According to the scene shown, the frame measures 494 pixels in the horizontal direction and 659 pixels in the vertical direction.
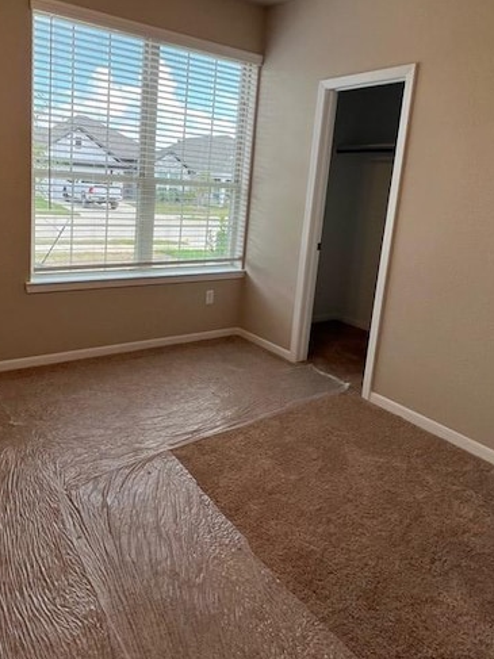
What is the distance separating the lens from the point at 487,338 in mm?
2701

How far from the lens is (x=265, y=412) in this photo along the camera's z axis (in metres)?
3.00

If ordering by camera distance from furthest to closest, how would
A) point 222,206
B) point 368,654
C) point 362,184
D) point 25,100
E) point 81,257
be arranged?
point 362,184, point 222,206, point 81,257, point 25,100, point 368,654

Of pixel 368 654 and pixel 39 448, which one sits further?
pixel 39 448

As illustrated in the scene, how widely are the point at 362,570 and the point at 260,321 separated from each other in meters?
2.38

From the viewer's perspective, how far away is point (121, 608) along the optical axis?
5.33 ft

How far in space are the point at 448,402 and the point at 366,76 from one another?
208cm

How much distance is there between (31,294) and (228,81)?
2.24m

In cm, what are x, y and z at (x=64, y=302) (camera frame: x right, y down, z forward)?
(-131, -21, 323)

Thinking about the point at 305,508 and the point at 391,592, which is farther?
the point at 305,508

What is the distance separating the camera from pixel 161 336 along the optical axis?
151 inches

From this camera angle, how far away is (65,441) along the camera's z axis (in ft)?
8.04

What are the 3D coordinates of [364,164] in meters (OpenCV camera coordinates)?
(1.18, -1.71, 4.76)

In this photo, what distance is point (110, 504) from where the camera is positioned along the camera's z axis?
2.08 metres

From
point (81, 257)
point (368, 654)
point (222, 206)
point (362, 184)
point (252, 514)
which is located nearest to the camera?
point (368, 654)

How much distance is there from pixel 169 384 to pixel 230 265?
1359mm

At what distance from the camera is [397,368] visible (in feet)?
10.3

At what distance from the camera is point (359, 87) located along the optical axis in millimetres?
3062

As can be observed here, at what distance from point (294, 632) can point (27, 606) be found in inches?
33.6

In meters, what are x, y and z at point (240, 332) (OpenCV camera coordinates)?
(-0.08, -0.01, 4.29)

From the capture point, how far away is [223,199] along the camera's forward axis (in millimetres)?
3879

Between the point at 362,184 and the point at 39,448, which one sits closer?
the point at 39,448

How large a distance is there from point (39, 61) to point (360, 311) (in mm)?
3734
